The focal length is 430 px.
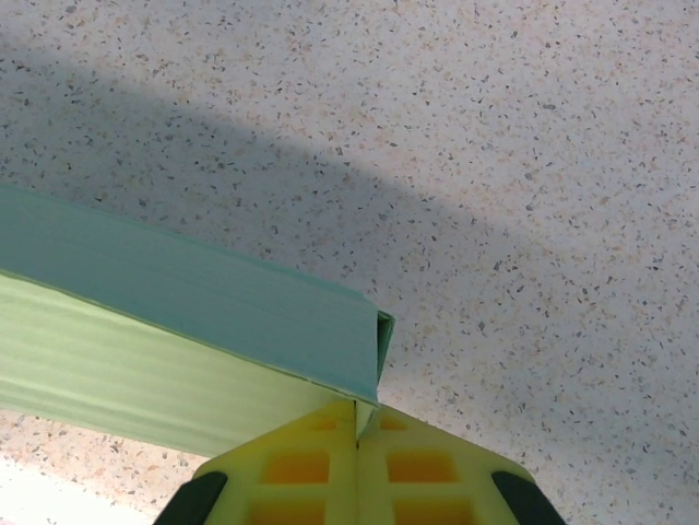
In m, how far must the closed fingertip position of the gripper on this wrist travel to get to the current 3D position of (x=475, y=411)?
0.13

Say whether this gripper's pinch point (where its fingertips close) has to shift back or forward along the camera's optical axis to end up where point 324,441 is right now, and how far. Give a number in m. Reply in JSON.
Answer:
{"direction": "back", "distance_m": 0.019}

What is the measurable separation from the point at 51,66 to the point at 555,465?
31.1 centimetres

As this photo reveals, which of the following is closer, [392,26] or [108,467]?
[108,467]

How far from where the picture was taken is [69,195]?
19.9 cm

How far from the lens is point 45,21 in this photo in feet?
0.70

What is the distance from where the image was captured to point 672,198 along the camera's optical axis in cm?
23.2

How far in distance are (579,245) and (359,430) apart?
19.1 cm

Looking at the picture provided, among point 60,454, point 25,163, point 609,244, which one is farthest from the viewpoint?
point 609,244

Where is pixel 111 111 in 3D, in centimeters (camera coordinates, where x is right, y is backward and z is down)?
(-11.7, -20.8, -7.7)

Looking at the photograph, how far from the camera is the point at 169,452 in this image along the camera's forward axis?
0.603 feet

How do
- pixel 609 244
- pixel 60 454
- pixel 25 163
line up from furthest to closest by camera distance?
pixel 609 244 → pixel 25 163 → pixel 60 454

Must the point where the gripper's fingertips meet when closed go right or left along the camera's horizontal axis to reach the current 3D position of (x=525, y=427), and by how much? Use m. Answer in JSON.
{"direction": "right", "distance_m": 0.082}

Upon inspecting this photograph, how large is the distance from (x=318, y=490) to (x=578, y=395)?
0.19m

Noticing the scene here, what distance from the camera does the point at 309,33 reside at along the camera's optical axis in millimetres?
227

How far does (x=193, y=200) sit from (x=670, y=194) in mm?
253

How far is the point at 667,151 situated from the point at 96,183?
0.990 ft

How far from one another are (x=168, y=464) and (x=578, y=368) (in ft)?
0.64

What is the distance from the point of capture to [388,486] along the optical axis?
6.1cm

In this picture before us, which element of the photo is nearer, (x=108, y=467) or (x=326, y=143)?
(x=108, y=467)

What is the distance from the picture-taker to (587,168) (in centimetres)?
23.0

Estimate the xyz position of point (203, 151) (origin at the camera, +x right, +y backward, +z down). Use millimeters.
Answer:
(-72, -209, -57)

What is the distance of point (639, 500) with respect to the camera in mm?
201

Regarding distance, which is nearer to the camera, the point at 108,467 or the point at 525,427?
the point at 108,467

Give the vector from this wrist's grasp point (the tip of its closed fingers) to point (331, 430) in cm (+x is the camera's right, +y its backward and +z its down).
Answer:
(-0.5, 1.6, -0.5)

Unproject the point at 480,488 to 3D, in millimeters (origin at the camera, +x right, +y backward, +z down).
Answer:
(18, -59, 31)

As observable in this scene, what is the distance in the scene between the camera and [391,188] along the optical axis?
8.51 inches
